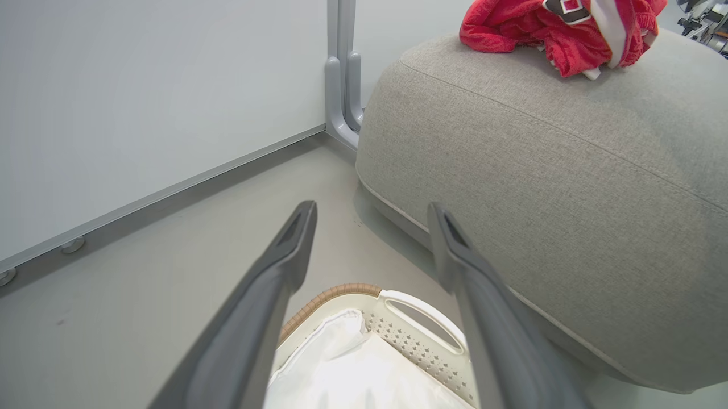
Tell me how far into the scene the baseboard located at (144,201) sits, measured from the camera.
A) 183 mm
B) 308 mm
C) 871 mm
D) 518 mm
D
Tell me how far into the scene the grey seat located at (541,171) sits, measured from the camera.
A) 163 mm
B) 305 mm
B
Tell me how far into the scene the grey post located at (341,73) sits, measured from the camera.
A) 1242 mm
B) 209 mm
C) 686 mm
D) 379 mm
C
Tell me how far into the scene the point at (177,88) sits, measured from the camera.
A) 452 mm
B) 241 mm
A
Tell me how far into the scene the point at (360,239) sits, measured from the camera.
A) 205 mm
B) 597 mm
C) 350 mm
B
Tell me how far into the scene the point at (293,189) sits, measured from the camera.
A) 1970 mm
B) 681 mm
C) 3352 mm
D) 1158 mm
B
